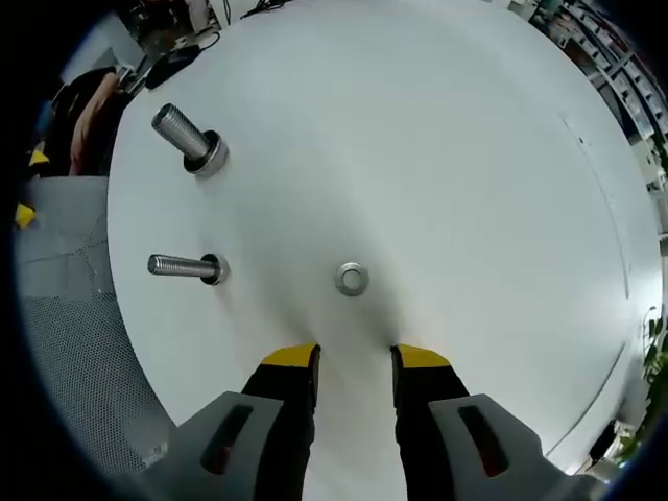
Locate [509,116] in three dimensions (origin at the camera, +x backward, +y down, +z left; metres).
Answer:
(-0.150, -0.140, -0.168)

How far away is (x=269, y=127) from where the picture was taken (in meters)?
0.150

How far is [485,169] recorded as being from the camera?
0.469 feet

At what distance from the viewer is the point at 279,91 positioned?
0.155 meters

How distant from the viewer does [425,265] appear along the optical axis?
13.6cm

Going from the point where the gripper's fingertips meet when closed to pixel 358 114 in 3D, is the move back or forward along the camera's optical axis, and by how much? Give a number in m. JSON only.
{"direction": "forward", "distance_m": 0.022}

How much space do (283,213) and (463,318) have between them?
142 millimetres

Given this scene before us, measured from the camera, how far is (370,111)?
0.150 m

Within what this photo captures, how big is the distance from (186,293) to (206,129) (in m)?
0.149

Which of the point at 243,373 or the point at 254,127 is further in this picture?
the point at 254,127

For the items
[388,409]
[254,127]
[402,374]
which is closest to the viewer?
[402,374]

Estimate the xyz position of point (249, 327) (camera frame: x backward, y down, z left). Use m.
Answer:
(-0.133, 0.052, 0.067)

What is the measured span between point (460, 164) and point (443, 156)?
0.016 m

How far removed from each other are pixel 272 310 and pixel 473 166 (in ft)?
0.592

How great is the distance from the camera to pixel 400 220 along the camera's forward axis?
139mm

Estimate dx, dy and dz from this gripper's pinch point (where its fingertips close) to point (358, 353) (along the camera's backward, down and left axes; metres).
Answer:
(-0.003, 0.010, 0.005)

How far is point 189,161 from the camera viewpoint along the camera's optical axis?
12.3cm

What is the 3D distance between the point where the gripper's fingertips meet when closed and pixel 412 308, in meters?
0.035

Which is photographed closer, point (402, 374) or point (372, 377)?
point (402, 374)

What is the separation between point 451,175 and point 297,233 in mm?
116

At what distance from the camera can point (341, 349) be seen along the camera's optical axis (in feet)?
0.429

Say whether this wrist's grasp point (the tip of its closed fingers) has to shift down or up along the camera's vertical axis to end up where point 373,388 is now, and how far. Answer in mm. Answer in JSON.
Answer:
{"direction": "down", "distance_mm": 38}

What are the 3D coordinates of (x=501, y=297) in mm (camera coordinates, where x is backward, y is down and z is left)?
(-132, 35, -113)

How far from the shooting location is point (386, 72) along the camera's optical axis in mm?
156

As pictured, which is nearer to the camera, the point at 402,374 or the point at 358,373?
the point at 402,374

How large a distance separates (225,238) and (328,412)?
0.144 m

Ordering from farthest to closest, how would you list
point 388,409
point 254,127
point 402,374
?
point 254,127
point 388,409
point 402,374
